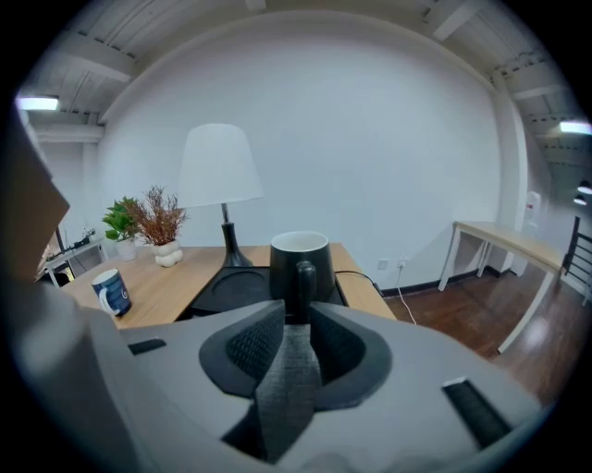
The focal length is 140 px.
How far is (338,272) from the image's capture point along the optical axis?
0.346m

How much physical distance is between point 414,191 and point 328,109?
0.818 meters

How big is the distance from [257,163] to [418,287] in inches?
70.85

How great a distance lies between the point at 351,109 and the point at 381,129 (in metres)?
0.240

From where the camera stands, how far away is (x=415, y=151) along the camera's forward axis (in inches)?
27.89

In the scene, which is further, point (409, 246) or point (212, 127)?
point (409, 246)

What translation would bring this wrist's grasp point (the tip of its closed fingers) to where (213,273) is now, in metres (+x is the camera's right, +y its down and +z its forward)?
(-0.235, 0.061, 0.251)

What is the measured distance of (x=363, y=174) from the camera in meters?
0.816

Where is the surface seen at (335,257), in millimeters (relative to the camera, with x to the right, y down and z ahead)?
(123, 74, 437)

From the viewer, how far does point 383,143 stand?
73.2 centimetres

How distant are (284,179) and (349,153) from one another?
0.454 m

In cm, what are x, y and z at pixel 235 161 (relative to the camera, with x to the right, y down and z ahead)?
(-12.4, -14.7, 24.7)

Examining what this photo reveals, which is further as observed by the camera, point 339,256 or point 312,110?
point 312,110

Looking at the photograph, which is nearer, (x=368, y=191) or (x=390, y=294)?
(x=368, y=191)

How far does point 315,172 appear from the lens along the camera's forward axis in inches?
33.35

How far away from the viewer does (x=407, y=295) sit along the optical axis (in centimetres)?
111.5

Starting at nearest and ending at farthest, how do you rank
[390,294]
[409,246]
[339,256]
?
1. [339,256]
2. [409,246]
3. [390,294]

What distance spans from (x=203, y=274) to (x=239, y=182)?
0.949 ft

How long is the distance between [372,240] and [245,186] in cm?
95.9

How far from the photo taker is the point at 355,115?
2.282 ft

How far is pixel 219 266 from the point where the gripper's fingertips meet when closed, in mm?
379

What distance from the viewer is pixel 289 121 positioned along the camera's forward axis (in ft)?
2.488

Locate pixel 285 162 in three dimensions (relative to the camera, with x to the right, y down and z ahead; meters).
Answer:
(-0.078, -0.473, 0.846)

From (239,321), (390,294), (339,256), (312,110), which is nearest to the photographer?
(239,321)

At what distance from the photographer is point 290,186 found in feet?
2.912

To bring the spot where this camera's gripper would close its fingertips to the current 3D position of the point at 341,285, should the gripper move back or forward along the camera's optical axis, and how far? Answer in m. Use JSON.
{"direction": "forward", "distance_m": 0.189}

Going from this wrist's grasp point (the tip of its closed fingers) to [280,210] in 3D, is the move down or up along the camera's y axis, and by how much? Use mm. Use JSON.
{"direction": "up", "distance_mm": 220}
